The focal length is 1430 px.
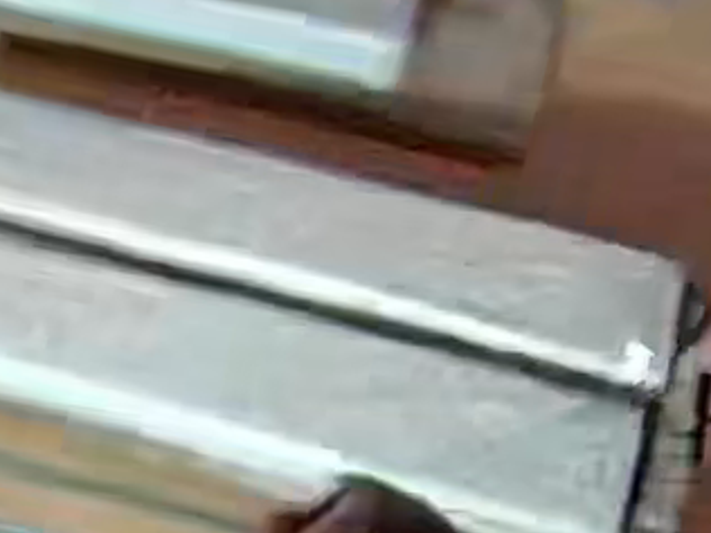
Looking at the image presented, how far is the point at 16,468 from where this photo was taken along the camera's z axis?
2.179 feet

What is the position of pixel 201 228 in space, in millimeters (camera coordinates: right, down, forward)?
(-71, -18, 654)

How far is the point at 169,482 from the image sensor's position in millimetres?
665

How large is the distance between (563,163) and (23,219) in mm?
336

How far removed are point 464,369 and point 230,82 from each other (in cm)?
24.8

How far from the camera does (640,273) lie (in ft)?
2.15

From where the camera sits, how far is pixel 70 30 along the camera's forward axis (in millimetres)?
769

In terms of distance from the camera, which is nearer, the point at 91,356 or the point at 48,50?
the point at 91,356

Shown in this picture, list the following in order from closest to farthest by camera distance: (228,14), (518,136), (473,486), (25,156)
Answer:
(473,486), (25,156), (228,14), (518,136)

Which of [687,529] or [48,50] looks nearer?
[687,529]

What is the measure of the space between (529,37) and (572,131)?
6.0cm

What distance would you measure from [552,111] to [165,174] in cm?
27.1

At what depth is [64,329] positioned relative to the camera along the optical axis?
62.3cm

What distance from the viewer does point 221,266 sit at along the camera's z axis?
0.65 meters

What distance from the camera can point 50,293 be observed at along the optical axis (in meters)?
0.64

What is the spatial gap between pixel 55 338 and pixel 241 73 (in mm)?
228

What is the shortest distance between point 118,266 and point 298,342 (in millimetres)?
90

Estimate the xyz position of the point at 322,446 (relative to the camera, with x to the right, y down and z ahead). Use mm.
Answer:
(-14, 76, 602)

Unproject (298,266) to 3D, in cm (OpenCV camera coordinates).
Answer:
(-2.6, 0.0, 64.9)

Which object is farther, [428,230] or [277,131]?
[277,131]

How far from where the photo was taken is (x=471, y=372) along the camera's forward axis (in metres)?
0.63

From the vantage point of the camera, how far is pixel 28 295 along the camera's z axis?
2.073 ft

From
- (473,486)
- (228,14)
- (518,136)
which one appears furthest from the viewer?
(518,136)
